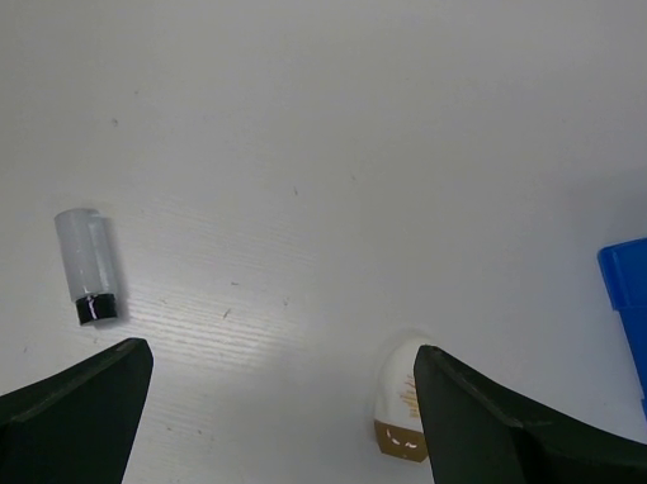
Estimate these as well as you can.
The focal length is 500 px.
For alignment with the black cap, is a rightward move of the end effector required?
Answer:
no
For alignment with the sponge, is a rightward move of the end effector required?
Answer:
yes
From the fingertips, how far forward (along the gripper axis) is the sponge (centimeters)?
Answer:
Roughly 10.3 centimeters ahead of the tips.
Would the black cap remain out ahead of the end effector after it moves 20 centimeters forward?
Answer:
no
